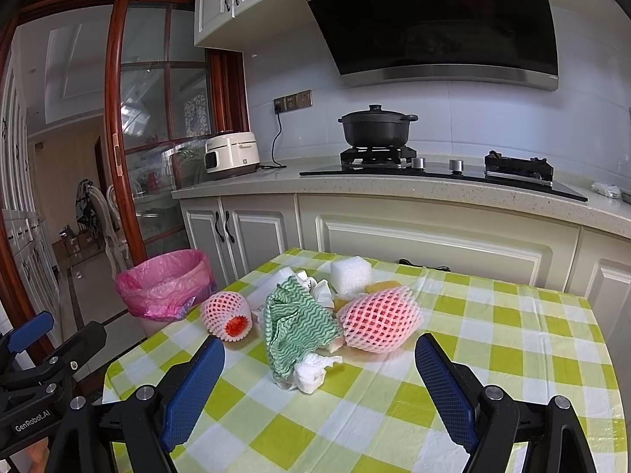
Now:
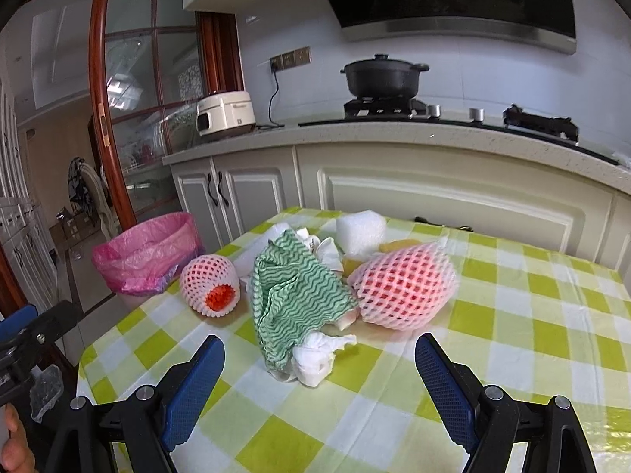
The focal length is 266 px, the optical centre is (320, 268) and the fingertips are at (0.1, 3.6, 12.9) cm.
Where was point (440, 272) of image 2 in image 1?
[406, 309]
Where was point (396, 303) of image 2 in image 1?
[372, 332]
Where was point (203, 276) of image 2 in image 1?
[222, 309]
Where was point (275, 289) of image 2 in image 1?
[281, 321]
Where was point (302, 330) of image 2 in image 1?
[301, 351]
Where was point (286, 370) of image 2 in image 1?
[289, 380]
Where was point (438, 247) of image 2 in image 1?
[409, 288]
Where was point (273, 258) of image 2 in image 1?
[280, 298]
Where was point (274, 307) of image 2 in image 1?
[281, 334]
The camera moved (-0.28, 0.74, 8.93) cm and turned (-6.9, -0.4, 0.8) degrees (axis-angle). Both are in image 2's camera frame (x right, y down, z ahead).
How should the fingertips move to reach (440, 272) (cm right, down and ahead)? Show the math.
In image 1: (406, 309)
Lens distortion: too large to triangulate
Depth by eye ≈ 24.4 cm
Right of the camera ≈ 11.8 cm
Down from the camera ≈ 0.4 cm
Offset = (right, down, depth) - fingertips = (11.8, 0.4, 24.4) - (0.1, 3.6, 12.9) = (11.7, -3.2, 11.5) cm
Would the fingertips close on that exact spot? no
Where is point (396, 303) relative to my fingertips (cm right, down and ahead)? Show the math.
In image 1: (372, 332)
Lens distortion: small
Corrected for the turn = (372, 332) rotated by (6.9, 0.4, -0.8) degrees = (373, 298)
Shift in x = 373 - 396 = -23 px
Pixels from centre = 373 - 320 = 53 px
Depth = (focal length × move right - pixels from centre × move ahead) / shift = (266 × (-0.28) - 53 × 8.93) / (-23) = (-74.48 - 473.29) / (-23) = -547.77 / (-23) = 23.8 cm
Right of the camera ≈ 7.0 cm
Down from the camera ≈ 3.2 cm
Offset = (right, down, depth) - fingertips = (7.0, 3.2, 23.8) - (0.1, 3.6, 12.9) = (6.9, -0.4, 10.9) cm
Would the fingertips close on that exact spot? no
